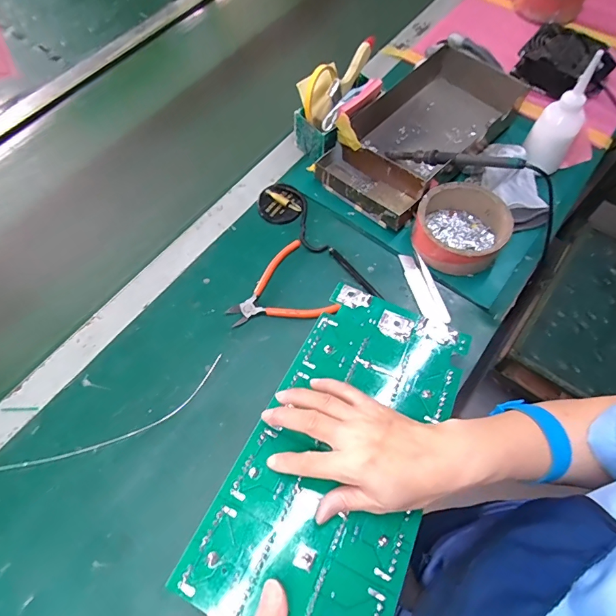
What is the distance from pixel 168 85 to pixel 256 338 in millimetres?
602

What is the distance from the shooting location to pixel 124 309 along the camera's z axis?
0.560 m

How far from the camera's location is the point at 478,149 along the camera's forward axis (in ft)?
2.204

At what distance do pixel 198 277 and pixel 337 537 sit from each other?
0.392 meters

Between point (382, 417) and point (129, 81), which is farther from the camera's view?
point (129, 81)

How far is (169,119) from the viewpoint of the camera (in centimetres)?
85.3

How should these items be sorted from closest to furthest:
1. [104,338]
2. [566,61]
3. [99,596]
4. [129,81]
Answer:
[99,596] → [104,338] → [566,61] → [129,81]

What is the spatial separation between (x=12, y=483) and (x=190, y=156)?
0.686m

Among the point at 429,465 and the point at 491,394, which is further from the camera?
the point at 491,394

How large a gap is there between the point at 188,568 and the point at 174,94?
2.781 feet

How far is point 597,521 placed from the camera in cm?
23.5

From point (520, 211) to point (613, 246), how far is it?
3.204 ft

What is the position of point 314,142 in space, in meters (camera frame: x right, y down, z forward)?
(0.010, -0.257, 0.641)

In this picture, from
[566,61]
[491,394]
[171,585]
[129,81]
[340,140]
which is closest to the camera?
[171,585]

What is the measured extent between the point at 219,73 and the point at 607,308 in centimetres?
118.4

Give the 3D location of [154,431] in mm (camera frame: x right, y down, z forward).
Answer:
(-183, 147, 491)

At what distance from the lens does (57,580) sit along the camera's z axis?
42.6cm

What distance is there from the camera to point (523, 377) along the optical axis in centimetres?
115.0

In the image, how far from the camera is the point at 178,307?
0.560 meters

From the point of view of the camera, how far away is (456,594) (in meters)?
0.265

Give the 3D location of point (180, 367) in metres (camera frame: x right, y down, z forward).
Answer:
(-0.164, 0.077, 0.531)

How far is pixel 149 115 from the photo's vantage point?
2.733 feet

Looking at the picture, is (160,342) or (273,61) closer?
(160,342)
